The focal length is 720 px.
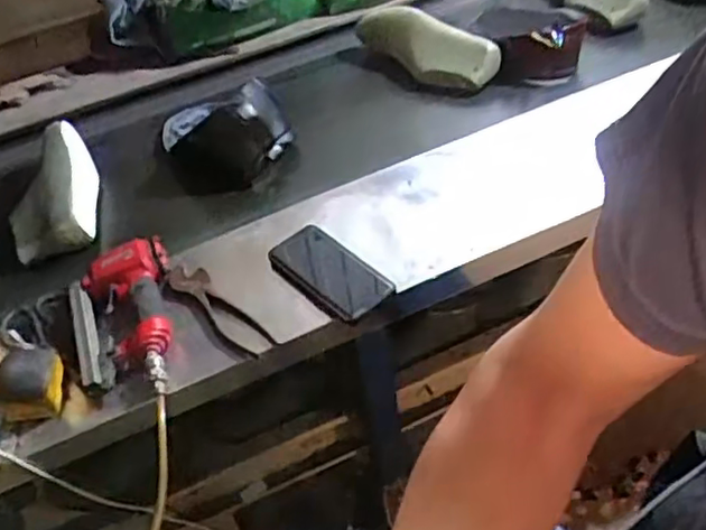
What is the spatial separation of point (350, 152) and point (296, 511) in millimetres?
771

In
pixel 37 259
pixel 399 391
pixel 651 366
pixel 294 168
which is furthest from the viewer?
pixel 399 391

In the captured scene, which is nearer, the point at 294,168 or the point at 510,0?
the point at 294,168

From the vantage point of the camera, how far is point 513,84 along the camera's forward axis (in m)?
1.18

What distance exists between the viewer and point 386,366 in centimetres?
140.6

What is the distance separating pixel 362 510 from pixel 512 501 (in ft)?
3.89

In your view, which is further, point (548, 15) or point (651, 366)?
point (548, 15)

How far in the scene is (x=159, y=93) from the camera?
1.29 metres

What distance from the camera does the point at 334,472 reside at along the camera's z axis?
1.49 m

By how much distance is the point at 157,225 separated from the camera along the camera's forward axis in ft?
3.73

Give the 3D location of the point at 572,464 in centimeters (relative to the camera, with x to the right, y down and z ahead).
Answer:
(12.4, 11.3, 40.8)

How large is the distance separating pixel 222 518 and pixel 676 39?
1.17 metres

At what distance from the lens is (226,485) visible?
4.508ft

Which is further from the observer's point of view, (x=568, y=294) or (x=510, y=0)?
(x=510, y=0)

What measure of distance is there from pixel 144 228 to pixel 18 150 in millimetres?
253

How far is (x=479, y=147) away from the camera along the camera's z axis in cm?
107.2

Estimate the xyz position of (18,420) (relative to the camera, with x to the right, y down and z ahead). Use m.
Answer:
(-0.388, 0.181, 0.828)

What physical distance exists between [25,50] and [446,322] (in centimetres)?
88.6

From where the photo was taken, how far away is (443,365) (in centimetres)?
136.3

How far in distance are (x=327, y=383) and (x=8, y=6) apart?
2.887 ft

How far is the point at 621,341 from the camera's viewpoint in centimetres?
40.5

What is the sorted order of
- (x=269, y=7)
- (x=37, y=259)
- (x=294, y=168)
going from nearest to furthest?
(x=37, y=259) → (x=294, y=168) → (x=269, y=7)

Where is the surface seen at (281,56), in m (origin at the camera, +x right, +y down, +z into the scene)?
(-0.131, -0.383, 1.331)
